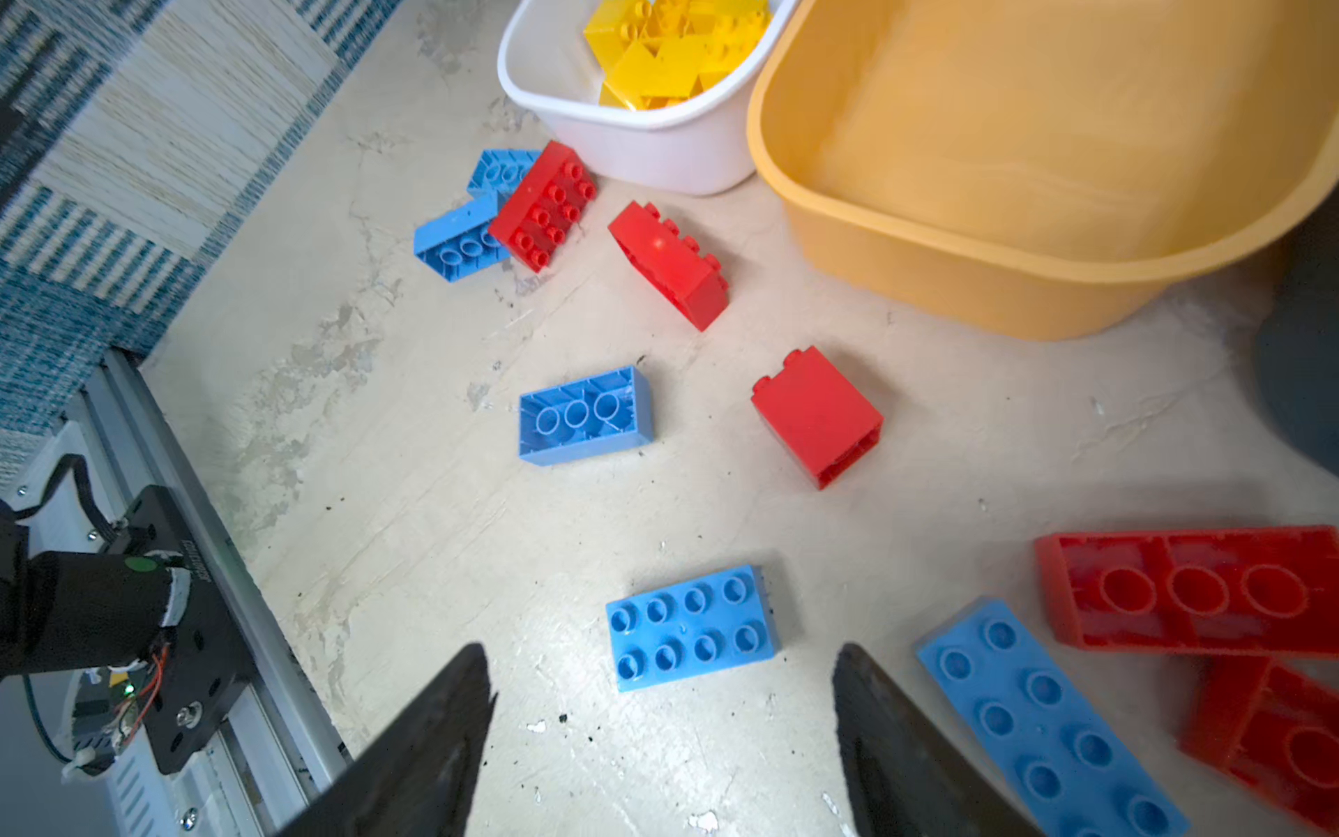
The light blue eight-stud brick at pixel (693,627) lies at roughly 18.5 cm from the camera.
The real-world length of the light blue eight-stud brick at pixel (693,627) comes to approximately 6.7 cm.
